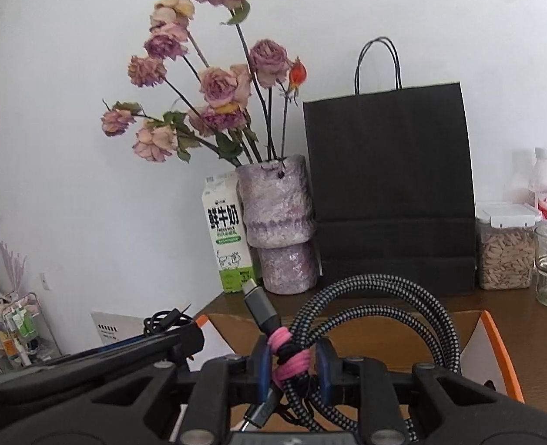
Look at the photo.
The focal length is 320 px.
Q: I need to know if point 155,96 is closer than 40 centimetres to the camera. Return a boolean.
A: False
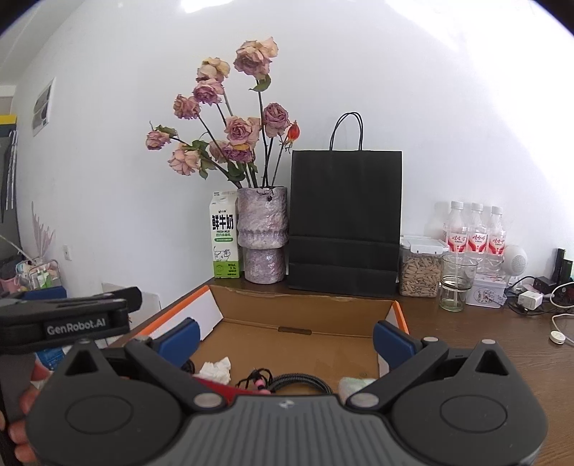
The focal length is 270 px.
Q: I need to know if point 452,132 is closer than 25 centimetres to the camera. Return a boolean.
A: False
